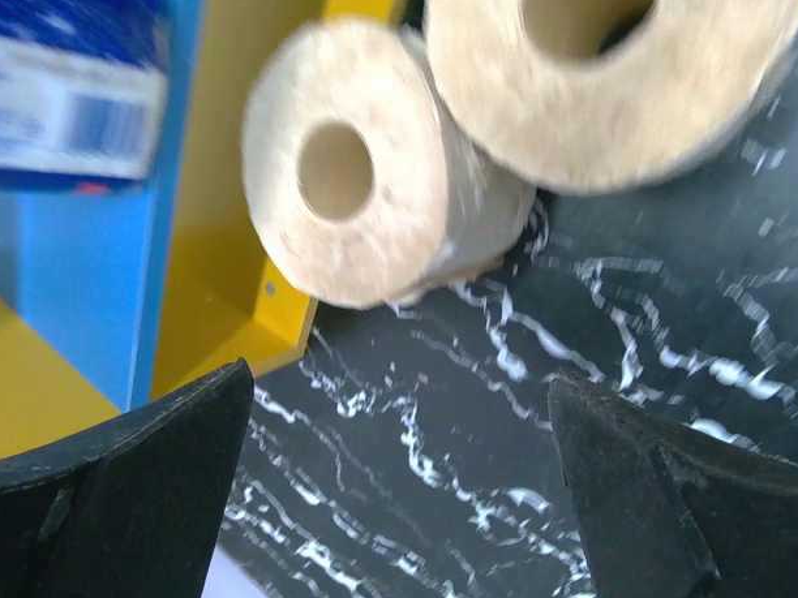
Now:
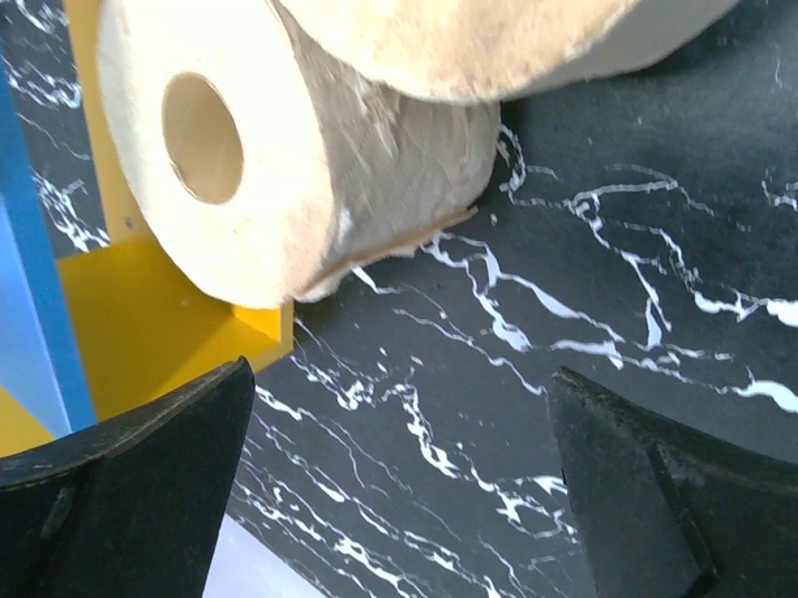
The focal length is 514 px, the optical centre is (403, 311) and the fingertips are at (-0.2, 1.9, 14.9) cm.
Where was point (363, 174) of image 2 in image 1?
[462, 220]
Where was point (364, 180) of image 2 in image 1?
[461, 224]
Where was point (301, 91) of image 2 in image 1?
[439, 156]
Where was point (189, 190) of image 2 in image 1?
[308, 205]
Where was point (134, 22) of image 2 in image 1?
[302, 76]
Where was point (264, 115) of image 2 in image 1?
[401, 165]
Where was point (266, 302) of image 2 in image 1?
[356, 303]
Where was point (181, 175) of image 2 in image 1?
[304, 192]
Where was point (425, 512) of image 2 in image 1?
[399, 518]
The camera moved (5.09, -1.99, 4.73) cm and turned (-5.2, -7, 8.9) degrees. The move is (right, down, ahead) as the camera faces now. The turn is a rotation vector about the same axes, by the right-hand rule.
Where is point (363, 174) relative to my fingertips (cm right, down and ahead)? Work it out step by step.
Same point in image 1: (462, 220)
Lens distortion: small
With the camera's turn undone = (462, 220) rotated by (5.2, 7, -8.9) degrees = (509, 155)
Disparity in x = 509 - 363 = 146 px
Pixels from centre = 509 - 403 = 106 px
Depth = (focal length * move right - pixels from centre * move ahead) / disparity = (514 * 5.09 - 106 * 4.73) / 146 = (2616.26 - 501.38) / 146 = 2114.88 / 146 = 14.5 cm
Right of the camera = (x - centre x) * depth / focal length = (363 - 403) * 14.5 / 514 = -1.1 cm
Down from the camera = (y - centre y) * depth / focal length = (174 - 311) * 14.5 / 514 = -3.9 cm
From the fingertips = (right, down, depth) - fingertips = (-1.1, -3.9, 14.5) - (-0.2, 1.9, 14.9) = (-0.9, -5.8, -0.4) cm
Is that point where the fingertips would close? no
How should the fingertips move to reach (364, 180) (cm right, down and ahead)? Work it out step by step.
Same point in image 1: (461, 224)
Lens distortion: small
With the camera's turn undone = (461, 224) rotated by (5.2, 7, -8.9) degrees = (509, 160)
Disparity in x = 509 - 364 = 145 px
Pixels from centre = 509 - 403 = 106 px
Depth = (focal length * move right - pixels from centre * move ahead) / disparity = (514 * 5.09 - 106 * 4.73) / 145 = (2616.26 - 501.38) / 145 = 2114.88 / 145 = 14.6 cm
Right of the camera = (x - centre x) * depth / focal length = (364 - 403) * 14.6 / 514 = -1.1 cm
Down from the camera = (y - centre y) * depth / focal length = (180 - 311) * 14.6 / 514 = -3.7 cm
From the fingertips = (right, down, depth) - fingertips = (-1.1, -3.7, 14.6) - (-0.2, 1.9, 14.9) = (-0.9, -5.6, -0.3) cm
Is that point where the fingertips would close? no
